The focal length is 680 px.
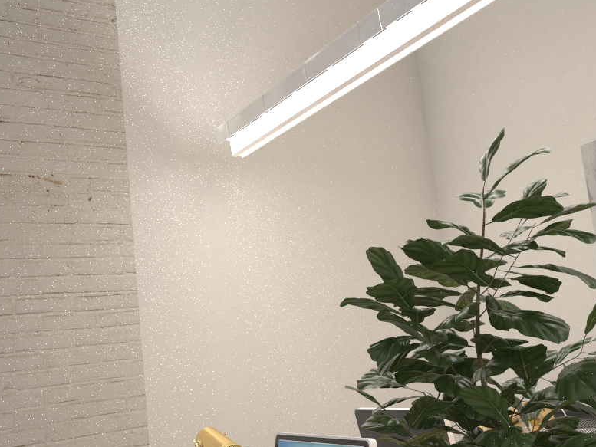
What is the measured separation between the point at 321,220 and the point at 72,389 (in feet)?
5.17

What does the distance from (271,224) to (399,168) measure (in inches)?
40.1

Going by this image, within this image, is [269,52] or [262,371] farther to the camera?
[269,52]

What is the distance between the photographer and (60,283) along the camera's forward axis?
2947mm

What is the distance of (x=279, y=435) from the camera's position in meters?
2.08

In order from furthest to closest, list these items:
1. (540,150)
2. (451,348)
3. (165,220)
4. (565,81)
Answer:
(565,81)
(165,220)
(451,348)
(540,150)

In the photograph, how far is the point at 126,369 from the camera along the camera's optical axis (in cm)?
302

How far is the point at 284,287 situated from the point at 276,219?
365 millimetres

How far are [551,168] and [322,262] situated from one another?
1317 millimetres

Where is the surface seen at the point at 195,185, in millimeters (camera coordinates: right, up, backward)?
(-503, 188, -3399)

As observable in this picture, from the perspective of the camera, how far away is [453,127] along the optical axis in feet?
13.7

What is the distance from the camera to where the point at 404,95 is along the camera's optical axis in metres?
4.33

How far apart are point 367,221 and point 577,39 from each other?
4.77 ft

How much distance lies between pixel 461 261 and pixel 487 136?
121 inches

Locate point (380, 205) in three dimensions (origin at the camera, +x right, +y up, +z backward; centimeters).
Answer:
(49, 10, -402)

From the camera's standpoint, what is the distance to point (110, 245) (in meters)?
3.10

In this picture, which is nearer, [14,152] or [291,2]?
[14,152]

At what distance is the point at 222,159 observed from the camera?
3515mm

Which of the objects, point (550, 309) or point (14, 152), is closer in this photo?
point (14, 152)

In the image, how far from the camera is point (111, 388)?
296 cm

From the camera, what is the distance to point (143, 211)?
3.22 meters

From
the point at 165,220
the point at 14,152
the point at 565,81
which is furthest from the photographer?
the point at 565,81

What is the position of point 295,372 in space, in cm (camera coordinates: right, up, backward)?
(-1, -77, -347)
